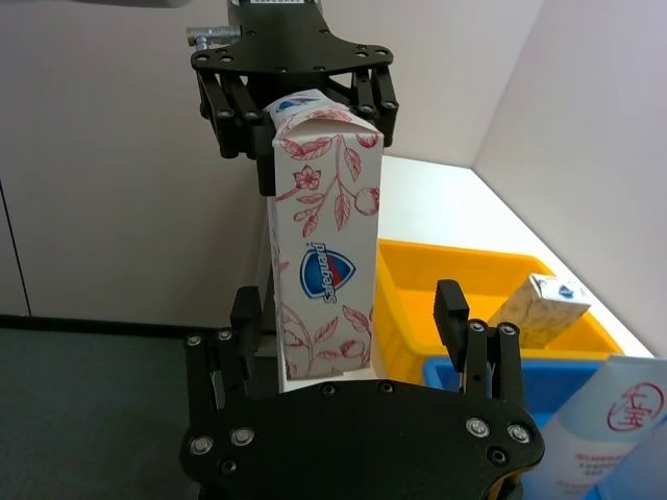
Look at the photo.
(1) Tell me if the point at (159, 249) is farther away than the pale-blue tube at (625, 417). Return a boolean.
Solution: true
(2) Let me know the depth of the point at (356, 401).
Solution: ~115 mm
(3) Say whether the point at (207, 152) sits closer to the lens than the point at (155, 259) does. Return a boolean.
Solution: true
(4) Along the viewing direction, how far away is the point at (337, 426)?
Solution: ~107 mm
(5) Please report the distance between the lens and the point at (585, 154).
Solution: ~688 mm
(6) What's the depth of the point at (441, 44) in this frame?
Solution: ~845 mm
